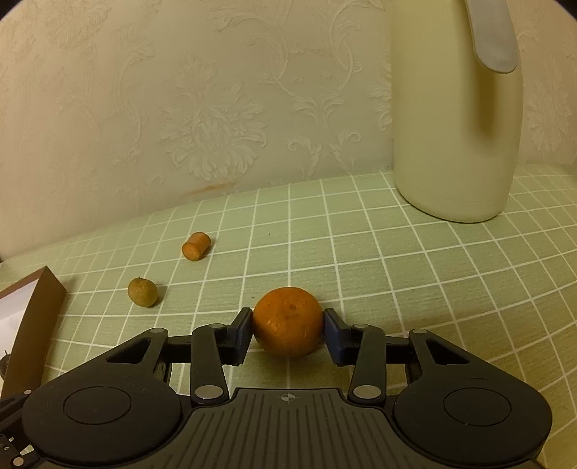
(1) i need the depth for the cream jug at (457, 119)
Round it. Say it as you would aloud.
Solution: sixteen centimetres
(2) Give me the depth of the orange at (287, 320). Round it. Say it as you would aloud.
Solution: twelve centimetres
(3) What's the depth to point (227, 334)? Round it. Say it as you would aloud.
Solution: ten centimetres
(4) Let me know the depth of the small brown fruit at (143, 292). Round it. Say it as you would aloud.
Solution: twenty centimetres
